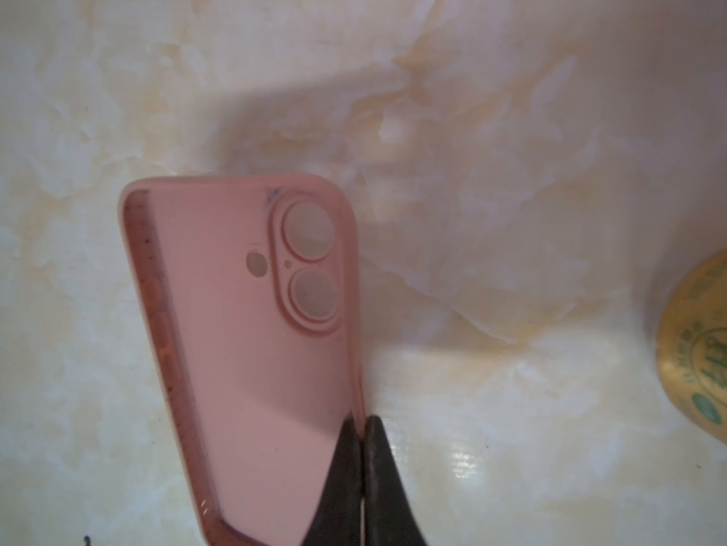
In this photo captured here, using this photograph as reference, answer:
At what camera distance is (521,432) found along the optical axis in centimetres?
12.4

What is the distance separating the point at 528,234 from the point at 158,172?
148 millimetres

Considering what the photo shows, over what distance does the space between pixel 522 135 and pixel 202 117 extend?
0.400 feet

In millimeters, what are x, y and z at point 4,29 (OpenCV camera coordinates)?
(-148, -93, 122)

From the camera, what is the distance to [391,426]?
0.129 m

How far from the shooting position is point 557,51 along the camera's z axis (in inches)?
4.08

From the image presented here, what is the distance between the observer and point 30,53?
0.400 ft

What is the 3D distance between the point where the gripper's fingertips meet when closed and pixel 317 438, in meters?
0.028

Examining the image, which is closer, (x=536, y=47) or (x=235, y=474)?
(x=536, y=47)

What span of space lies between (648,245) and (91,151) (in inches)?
8.66

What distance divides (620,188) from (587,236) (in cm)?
1.9

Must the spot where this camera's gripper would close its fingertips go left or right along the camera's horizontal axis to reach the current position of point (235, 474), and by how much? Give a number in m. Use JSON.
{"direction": "left", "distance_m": 0.055}

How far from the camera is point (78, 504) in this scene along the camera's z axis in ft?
0.498

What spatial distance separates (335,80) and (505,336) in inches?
4.39

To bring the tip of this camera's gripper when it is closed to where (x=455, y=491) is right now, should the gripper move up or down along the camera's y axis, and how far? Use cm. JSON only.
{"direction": "down", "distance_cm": 3.7}

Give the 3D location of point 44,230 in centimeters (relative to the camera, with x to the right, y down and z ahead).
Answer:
(-14.0, -1.7, 13.3)

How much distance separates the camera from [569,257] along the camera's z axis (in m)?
0.113

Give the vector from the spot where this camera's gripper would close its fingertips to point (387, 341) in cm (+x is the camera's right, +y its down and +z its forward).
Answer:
(0.9, -2.2, 2.7)

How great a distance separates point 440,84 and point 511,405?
4.64 inches

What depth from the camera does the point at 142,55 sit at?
0.386 ft

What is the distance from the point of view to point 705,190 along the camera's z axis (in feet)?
0.346

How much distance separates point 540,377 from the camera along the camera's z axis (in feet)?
0.394

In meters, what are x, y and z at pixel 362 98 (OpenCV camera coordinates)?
(0.000, -0.061, 0.112)
